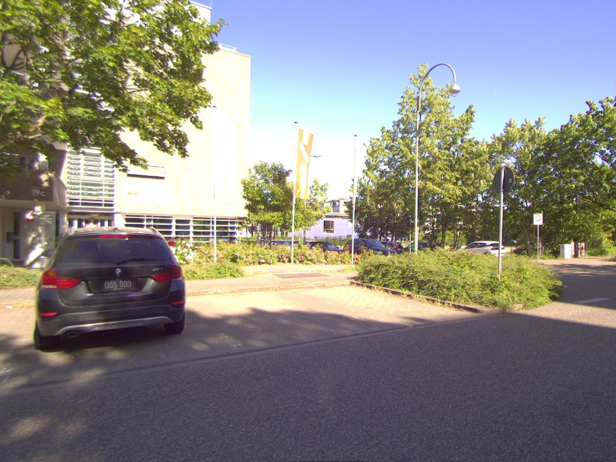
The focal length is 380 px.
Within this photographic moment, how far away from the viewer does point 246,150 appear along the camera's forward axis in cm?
2420

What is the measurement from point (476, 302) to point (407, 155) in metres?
12.2

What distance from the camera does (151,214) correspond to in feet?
72.5

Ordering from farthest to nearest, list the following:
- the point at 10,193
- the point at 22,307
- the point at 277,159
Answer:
the point at 277,159, the point at 10,193, the point at 22,307

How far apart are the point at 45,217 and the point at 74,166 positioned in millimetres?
6701

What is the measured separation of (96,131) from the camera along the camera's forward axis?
34.4 feet

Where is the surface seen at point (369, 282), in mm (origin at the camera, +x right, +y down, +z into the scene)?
(1693, 1354, 10326)

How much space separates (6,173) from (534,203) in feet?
92.9

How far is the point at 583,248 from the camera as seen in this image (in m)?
27.0

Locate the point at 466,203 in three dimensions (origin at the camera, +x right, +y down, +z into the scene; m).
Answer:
(13.37, -2.27, 31.13)

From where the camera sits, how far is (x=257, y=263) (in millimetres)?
14567

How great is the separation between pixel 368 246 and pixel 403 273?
28.1 ft

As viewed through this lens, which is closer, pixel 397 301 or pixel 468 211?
pixel 397 301

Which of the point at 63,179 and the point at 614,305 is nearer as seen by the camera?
the point at 614,305

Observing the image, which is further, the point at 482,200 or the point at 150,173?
the point at 482,200

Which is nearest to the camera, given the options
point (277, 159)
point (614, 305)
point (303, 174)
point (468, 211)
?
point (614, 305)

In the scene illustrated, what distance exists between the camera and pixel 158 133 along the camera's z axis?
1150cm

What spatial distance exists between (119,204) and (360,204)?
2807 centimetres

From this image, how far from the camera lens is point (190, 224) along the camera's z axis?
23142 mm

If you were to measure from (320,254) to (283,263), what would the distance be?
9.06ft

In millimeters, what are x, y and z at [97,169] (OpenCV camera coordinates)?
(-10901, -3037, 20481)

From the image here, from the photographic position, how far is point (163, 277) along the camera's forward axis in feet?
16.9

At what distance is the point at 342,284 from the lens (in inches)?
413
